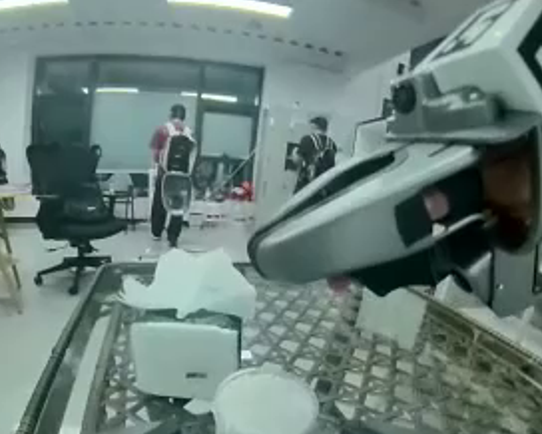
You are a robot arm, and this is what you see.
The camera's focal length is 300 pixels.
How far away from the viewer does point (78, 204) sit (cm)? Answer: 204 cm
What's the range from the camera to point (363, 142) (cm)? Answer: 190 cm
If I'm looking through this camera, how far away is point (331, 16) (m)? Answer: 3.48 m
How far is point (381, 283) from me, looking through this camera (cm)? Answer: 17 cm
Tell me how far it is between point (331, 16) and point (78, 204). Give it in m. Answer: 3.49 m
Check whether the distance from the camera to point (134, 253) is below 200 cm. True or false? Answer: false
